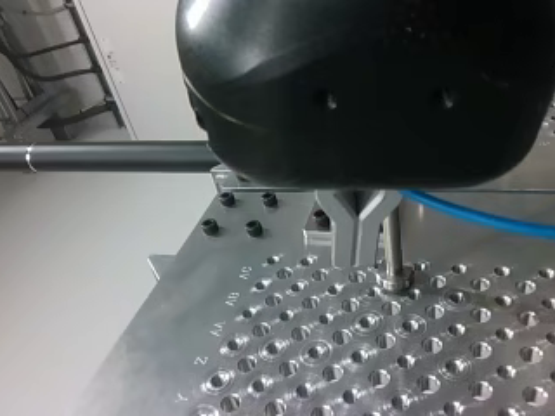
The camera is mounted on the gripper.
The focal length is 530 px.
What's the depth to the spot at (x=349, y=271)? Give it in cm. Format: JSON -> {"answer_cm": 27.5}
Quick one: the spot at (x=457, y=283) or the spot at (x=6, y=335), which is farther out from the camera? Format: JSON -> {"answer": "spot at (x=6, y=335)"}
Is the spot at (x=427, y=335) farther from the camera than the spot at (x=87, y=84), or is it the other way around? Format: JSON -> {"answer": "spot at (x=87, y=84)"}
please estimate depth for the spot at (x=248, y=316)
Give it in cm. Format: JSON -> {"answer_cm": 26.3}
What distance is there between the spot at (x=349, y=271) and the spot at (x=427, y=335)? Give it in cm. Format: JSON -> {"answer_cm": 5.8}
